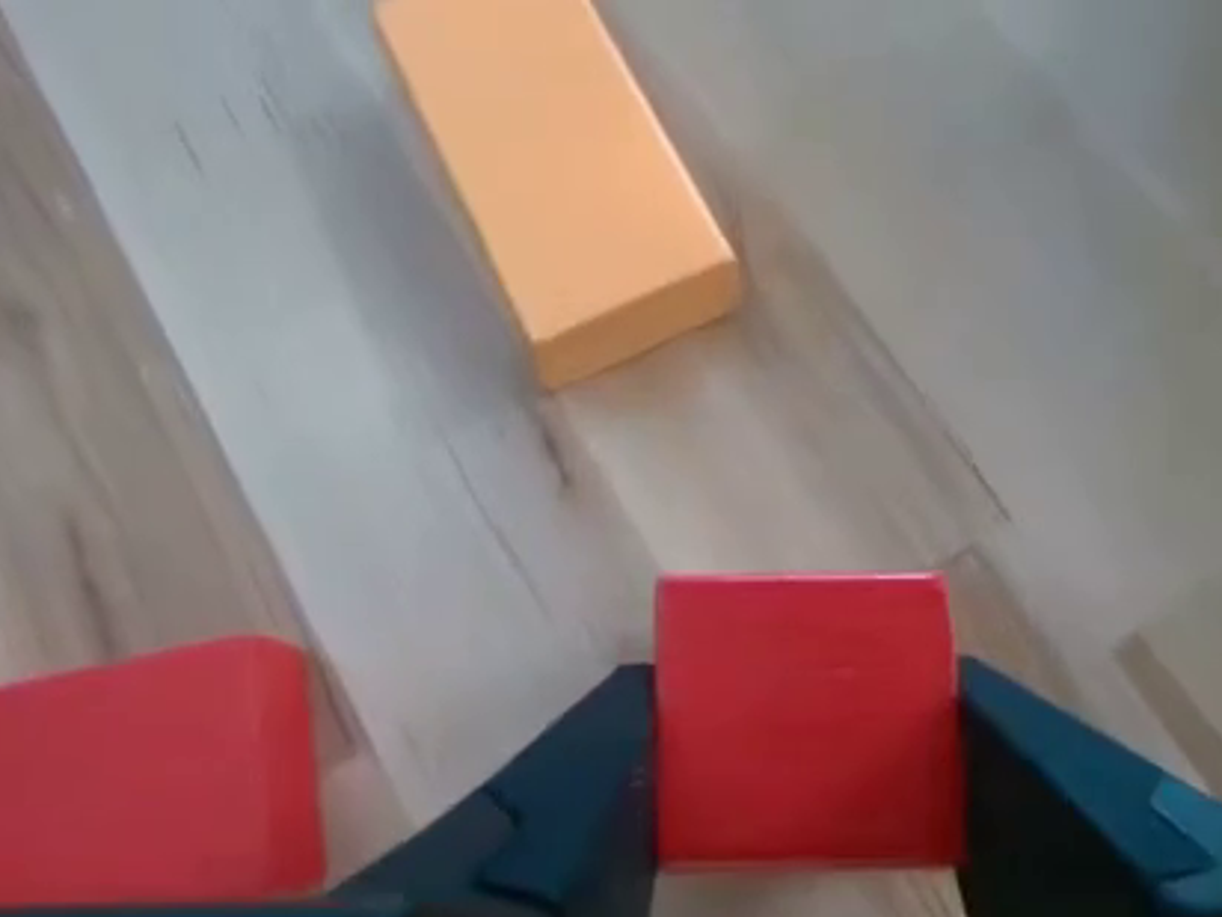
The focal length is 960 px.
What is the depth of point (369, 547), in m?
0.134
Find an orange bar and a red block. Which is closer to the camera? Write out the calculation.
Orange bar: pixel (606, 247), depth ≈ 12.7 cm
Red block: pixel (811, 767), depth ≈ 9.5 cm
Comparison: 9.5 < 12.7
Closer to the camera: red block
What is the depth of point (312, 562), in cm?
13.4
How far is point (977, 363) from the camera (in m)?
0.141
